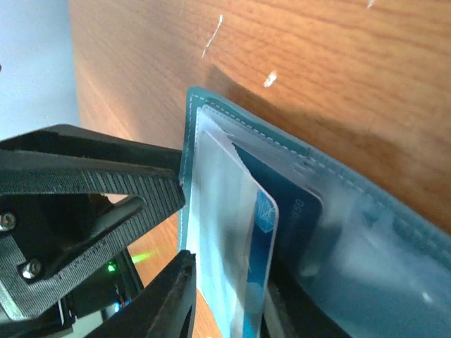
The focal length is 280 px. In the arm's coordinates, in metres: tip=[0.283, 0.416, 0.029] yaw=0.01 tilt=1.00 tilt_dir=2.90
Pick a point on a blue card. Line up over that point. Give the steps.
Blue card: pixel (262, 239)
Spot straight below the gripper: (229, 261)
Error right in the picture ≈ 0.018 m
Error up in the picture ≈ 0.018 m
Picture right, in the arm's axes = (cos(yaw), sin(yaw)) = (cos(0.01), sin(0.01)) = (1.000, 0.010)
Picture up, in the arm's axes = (-sin(yaw), cos(yaw)) = (-0.010, 1.000)
Move = error right × picture right + error up × picture up = 0.018 × (1.000, 0.010) + 0.018 × (-0.010, 1.000) = (0.018, 0.018) m
Goal = tip + move = (0.283, 0.416) + (0.018, 0.018) = (0.301, 0.434) m
Distance to move = √(0.018² + 0.018²) = 0.025 m
Lined up already (within 0.02 m)? 0.025 ≥ 0.02, so no
